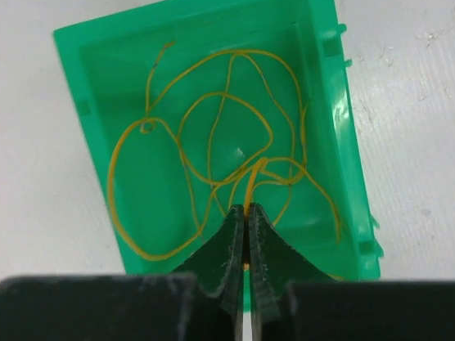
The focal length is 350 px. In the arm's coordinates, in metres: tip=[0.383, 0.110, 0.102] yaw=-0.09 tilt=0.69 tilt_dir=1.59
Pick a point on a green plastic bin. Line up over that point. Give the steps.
Green plastic bin: pixel (274, 28)
Going straight down, the gripper lands at: (260, 170)
Error right in the image: about 0.009 m
Error up in the image: about 0.088 m
Image right, in the arm's axes = (cos(yaw), sin(yaw)) = (cos(-0.09), sin(-0.09)) = (0.996, -0.090)
Image up, in the arm's axes = (-sin(yaw), cos(yaw)) = (0.090, 0.996)
Move = error right * image right + error up * image up = 0.009 * (0.996, -0.090) + 0.088 * (0.090, 0.996) = (0.017, 0.087) m
Goal = tip + move = (0.383, 0.110) + (0.017, 0.087) = (0.400, 0.197) m
Distance to move = sqrt(0.017^2 + 0.087^2) = 0.089 m
Lined up before moving (within 0.02 m)? 0.089 >= 0.02, so no
